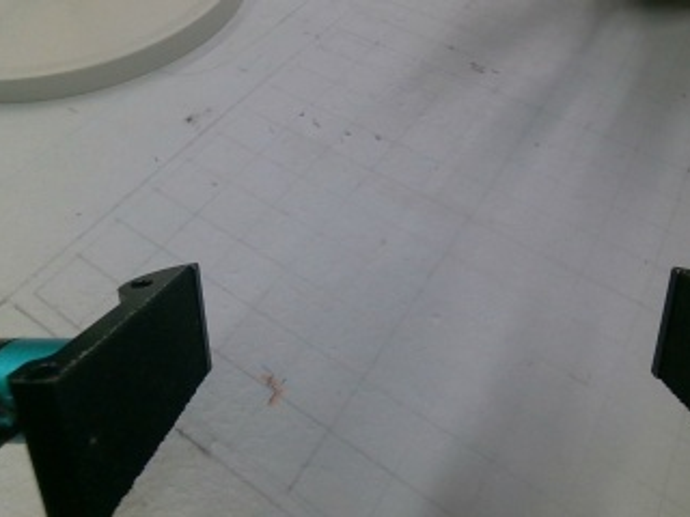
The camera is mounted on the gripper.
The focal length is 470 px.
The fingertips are 52 millimeters off the table.
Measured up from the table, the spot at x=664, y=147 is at 0 millimeters.
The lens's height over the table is 152 millimeters.
